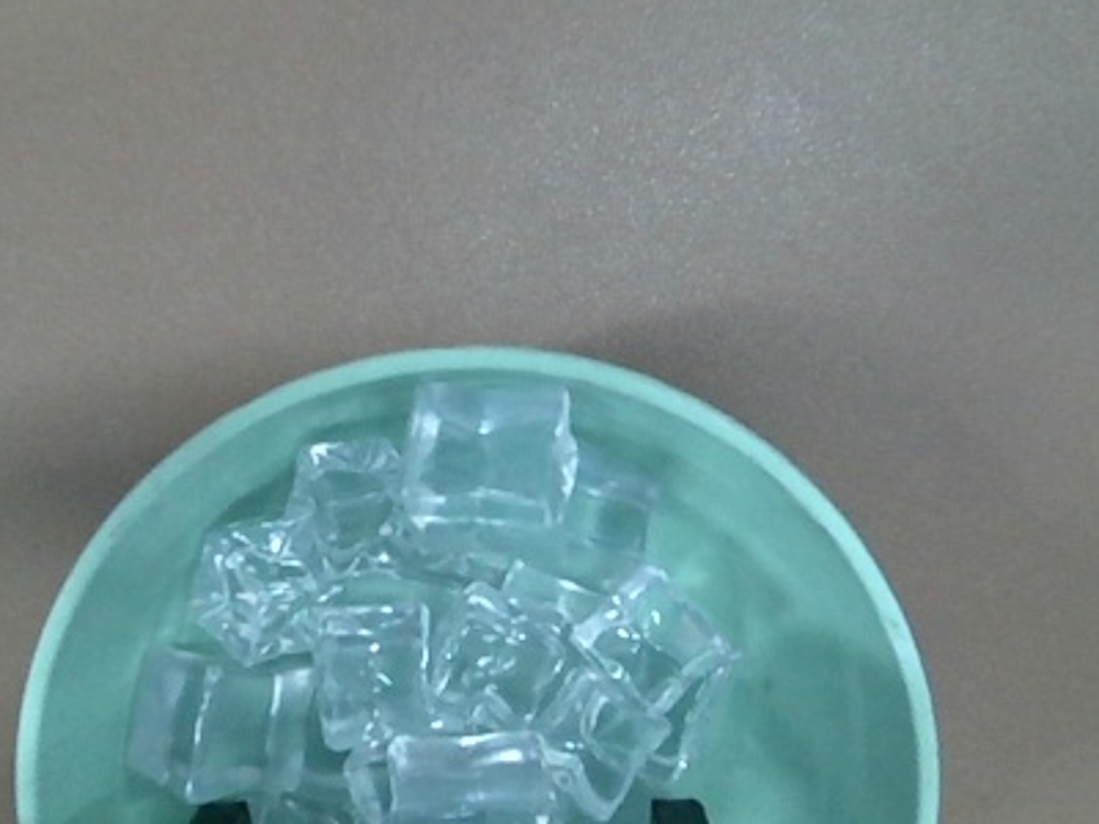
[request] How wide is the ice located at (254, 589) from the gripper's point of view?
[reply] 20 mm
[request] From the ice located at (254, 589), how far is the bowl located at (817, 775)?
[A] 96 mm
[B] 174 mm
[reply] A
